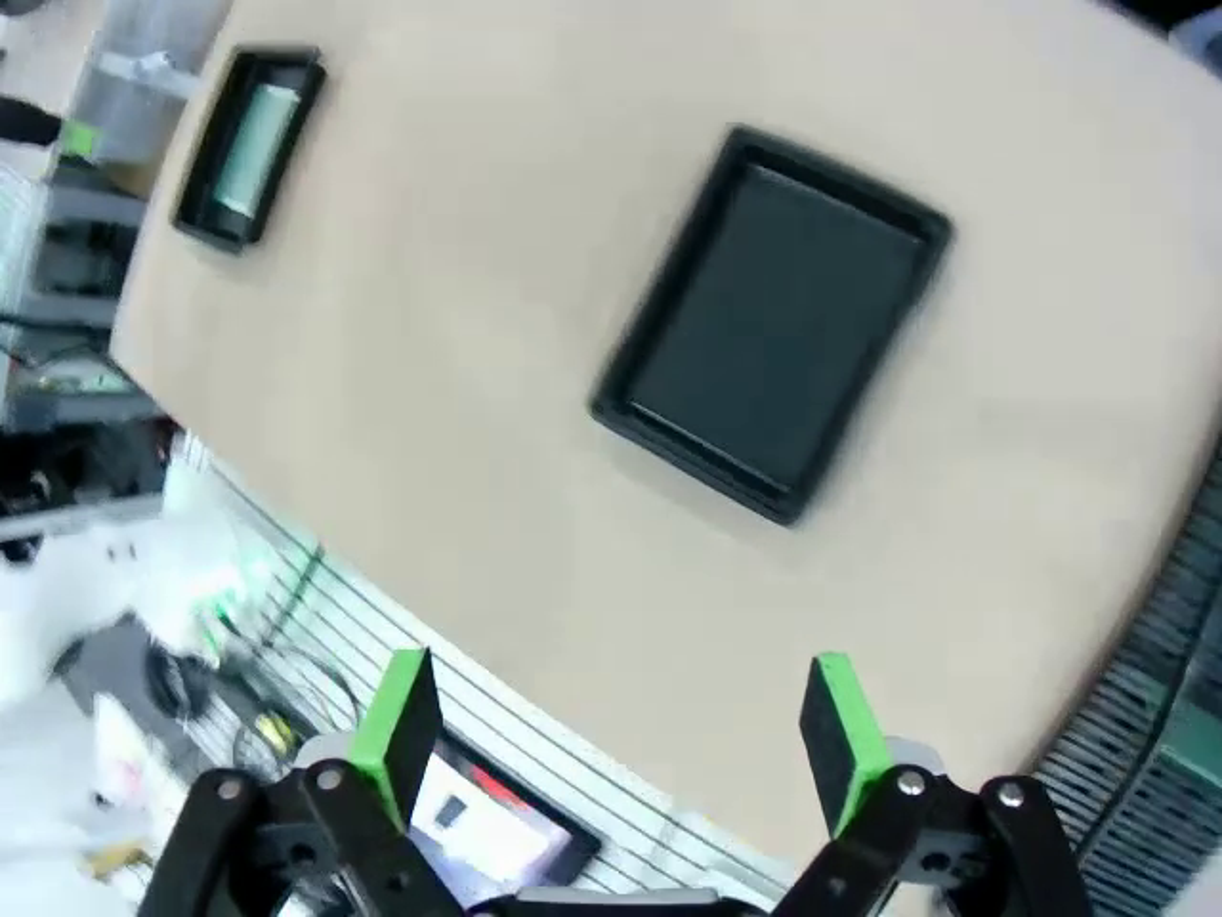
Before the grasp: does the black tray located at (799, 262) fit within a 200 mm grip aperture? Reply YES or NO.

YES.

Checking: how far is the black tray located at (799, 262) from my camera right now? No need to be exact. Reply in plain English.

The camera is 368 mm from the black tray located at (799, 262).

